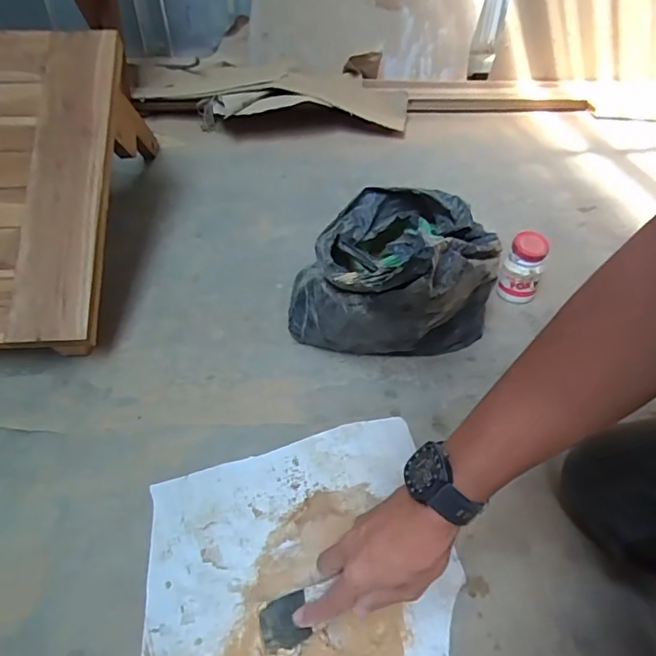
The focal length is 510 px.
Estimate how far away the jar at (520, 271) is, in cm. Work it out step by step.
Edge pixels: (535, 231), (511, 302)
Physical size ~ 11.5 cm
Size in pixels = sqrt((535 - 511)**2 + (302 - 231)**2) = 75 px
Depth = focal length * physical size / size in pixels = 510 * 11.5 / 75 = 78.2 cm
